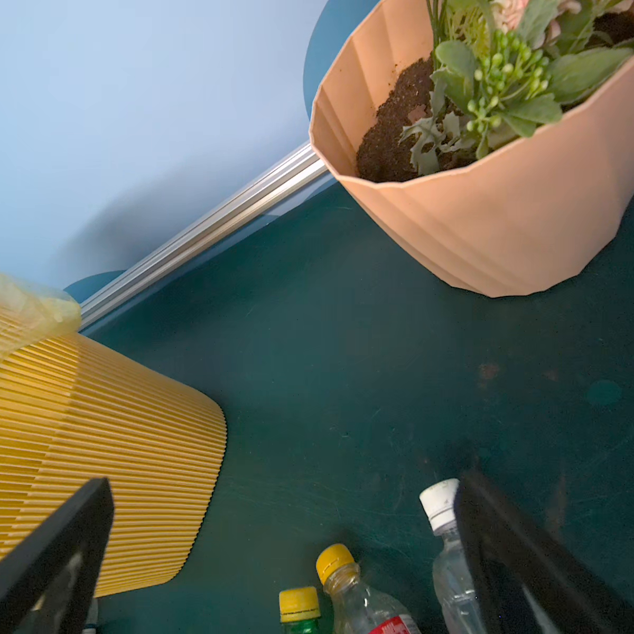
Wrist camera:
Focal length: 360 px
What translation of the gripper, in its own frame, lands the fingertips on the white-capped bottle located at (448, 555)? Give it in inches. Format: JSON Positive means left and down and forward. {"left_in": -4.2, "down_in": 5.6, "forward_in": 2.5}
